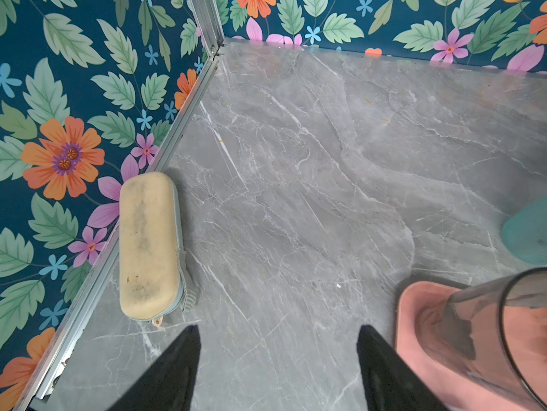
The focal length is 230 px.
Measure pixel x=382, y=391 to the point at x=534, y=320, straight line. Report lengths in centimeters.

20.5 cm

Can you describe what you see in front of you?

I see a grey marble-patterned surface bordered by dark blue floral panels, with a cream-topped oblong object on the left and a clear glass-like container by a pink tray on the right, beyond my two dark gripper fingers.

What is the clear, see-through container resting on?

It is resting on the pink tray.

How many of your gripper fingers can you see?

Two fingers.

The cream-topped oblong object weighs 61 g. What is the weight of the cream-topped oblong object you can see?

61 g

